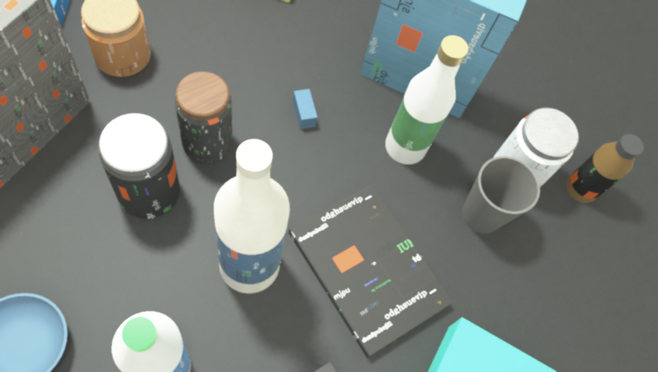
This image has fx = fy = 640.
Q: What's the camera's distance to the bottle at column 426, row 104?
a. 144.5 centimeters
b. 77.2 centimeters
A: b. 77.2 centimeters
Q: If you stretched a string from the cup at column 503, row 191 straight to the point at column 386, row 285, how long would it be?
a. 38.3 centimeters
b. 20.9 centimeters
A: b. 20.9 centimeters
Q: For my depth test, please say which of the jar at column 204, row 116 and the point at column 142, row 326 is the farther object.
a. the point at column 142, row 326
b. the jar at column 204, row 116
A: b. the jar at column 204, row 116
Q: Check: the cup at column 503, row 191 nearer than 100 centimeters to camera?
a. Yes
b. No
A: a. Yes
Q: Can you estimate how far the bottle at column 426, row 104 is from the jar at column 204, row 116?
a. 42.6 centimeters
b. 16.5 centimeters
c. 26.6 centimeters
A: c. 26.6 centimeters
